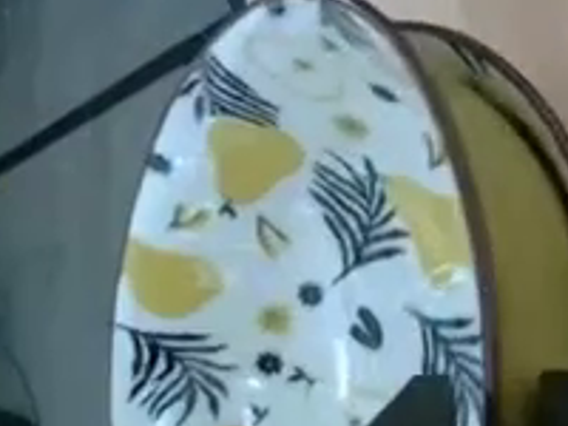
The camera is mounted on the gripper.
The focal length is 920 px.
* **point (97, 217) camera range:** 271 cm
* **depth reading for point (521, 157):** 12 cm
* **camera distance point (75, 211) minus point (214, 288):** 266 cm
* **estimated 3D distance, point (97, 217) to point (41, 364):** 48 cm
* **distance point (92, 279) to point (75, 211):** 28 cm
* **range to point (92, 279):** 264 cm
